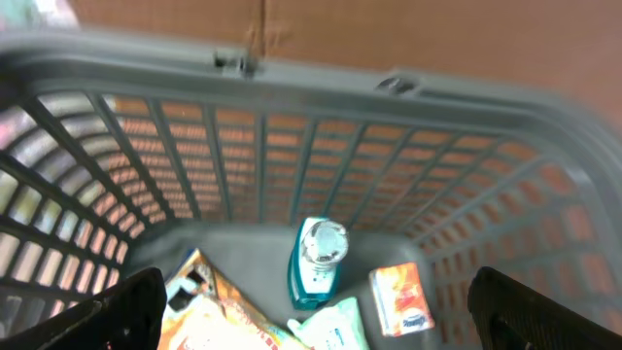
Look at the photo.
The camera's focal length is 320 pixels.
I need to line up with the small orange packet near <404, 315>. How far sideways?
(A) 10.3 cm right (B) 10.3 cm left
A

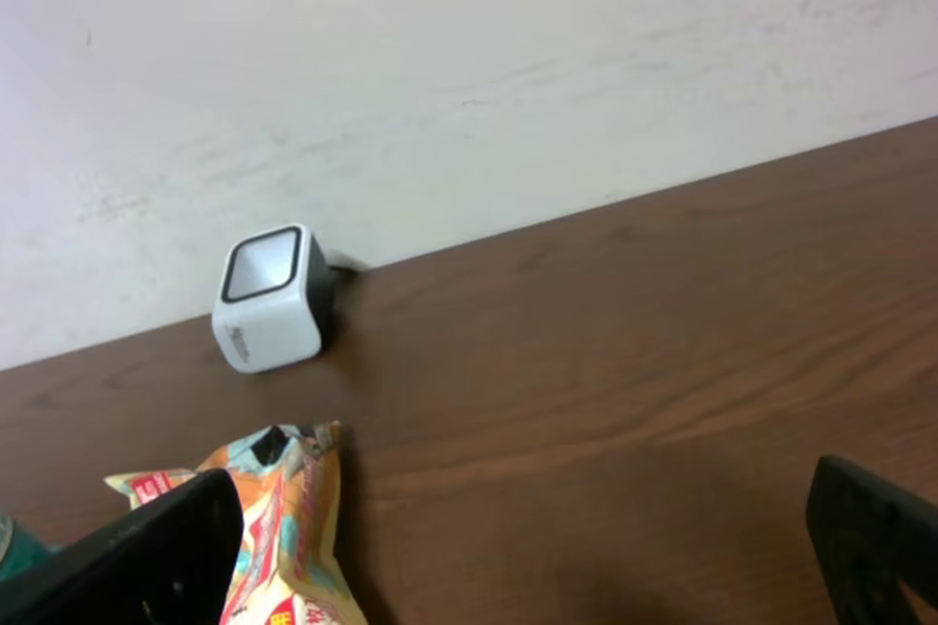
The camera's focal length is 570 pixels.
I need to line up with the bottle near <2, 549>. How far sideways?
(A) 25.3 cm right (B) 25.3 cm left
B

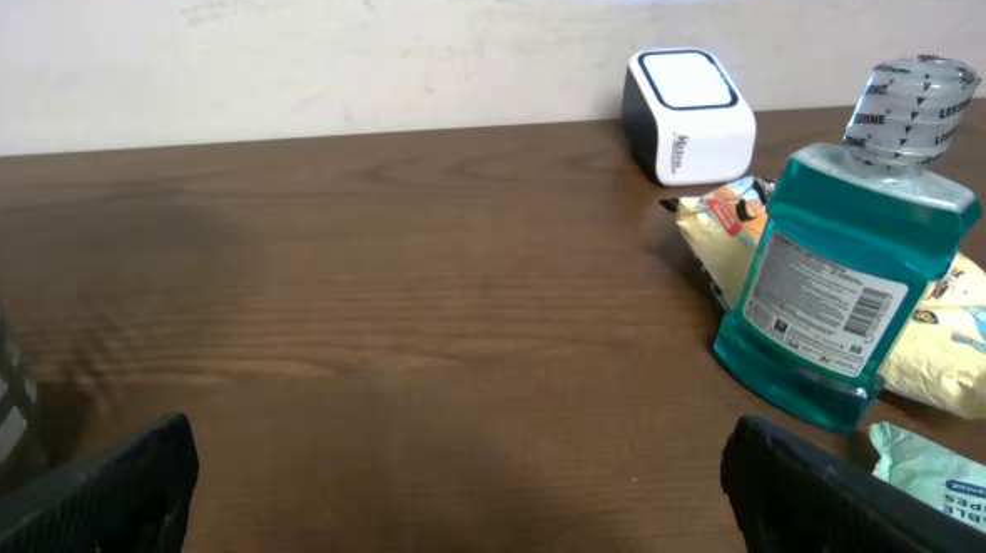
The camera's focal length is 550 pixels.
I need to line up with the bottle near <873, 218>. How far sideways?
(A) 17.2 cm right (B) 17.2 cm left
A

